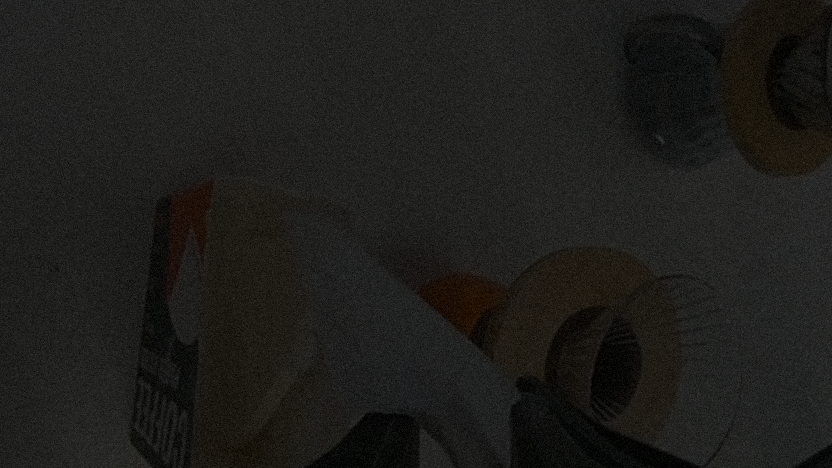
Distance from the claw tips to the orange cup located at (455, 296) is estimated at 30.9 centimetres.
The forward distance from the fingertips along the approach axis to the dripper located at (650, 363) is 14.4 centimetres.
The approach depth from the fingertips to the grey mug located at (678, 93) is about 35.8 centimetres.
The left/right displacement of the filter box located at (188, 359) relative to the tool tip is 11.0 centimetres left.
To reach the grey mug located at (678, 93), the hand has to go right.
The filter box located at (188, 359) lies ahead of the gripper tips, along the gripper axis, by 9.3 centimetres.
